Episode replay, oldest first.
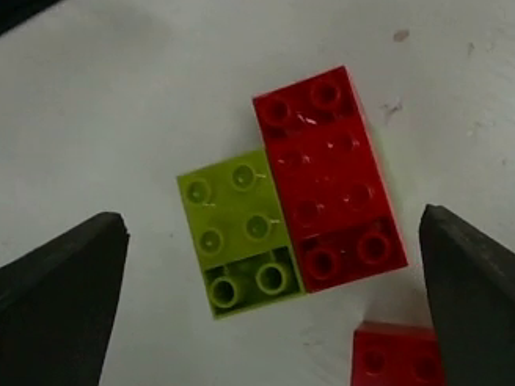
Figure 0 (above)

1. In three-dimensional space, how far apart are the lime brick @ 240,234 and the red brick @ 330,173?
34 mm
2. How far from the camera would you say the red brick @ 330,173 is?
185 mm
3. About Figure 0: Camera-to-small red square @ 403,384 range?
196 mm
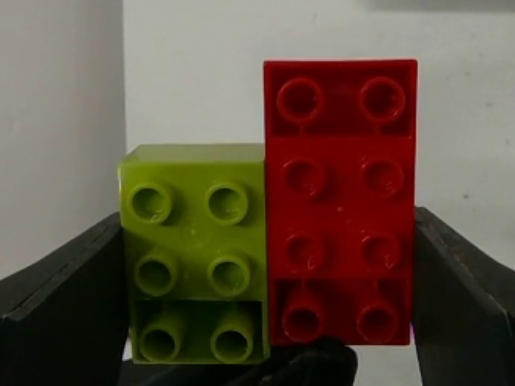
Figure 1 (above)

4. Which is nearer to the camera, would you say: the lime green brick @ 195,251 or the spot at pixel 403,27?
The lime green brick @ 195,251
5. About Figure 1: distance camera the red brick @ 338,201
129 mm
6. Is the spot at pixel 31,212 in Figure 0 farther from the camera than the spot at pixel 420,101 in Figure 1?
No
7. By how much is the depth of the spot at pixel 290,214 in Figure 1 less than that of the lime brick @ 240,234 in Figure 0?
66 mm
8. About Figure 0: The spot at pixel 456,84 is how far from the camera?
212 mm
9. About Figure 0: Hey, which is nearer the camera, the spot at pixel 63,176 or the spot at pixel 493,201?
The spot at pixel 493,201
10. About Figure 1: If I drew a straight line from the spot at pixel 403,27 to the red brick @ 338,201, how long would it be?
238 mm
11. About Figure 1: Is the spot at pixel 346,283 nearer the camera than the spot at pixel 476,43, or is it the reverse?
The spot at pixel 346,283
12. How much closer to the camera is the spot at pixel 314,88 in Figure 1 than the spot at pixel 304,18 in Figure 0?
104 mm
